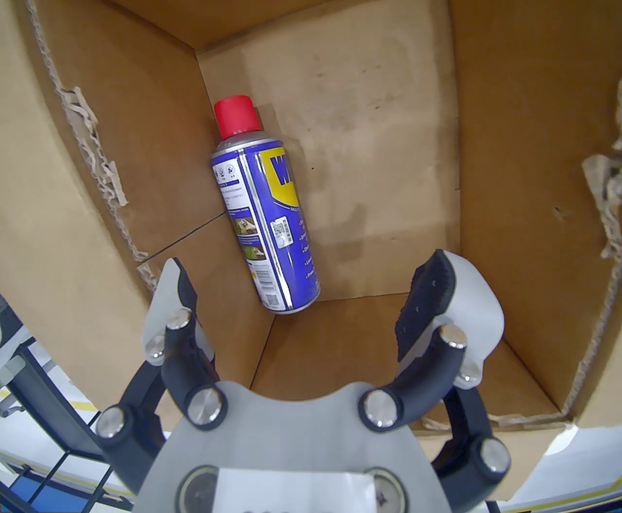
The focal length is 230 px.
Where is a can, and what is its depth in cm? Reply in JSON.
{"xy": [265, 223], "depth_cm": 19.4}
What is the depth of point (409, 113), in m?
0.198
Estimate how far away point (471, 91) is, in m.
0.160
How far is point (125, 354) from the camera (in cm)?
14.3
